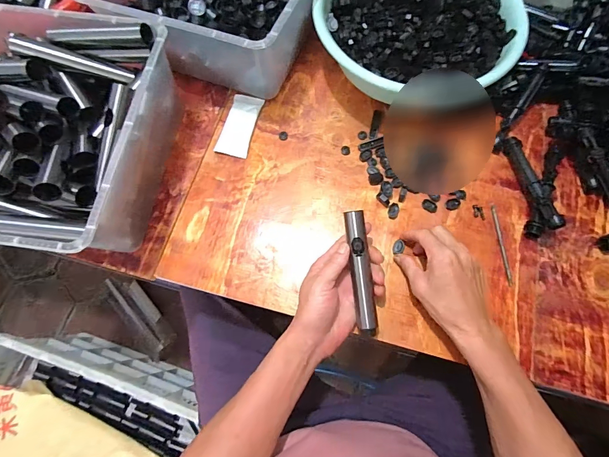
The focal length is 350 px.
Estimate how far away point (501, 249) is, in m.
0.474
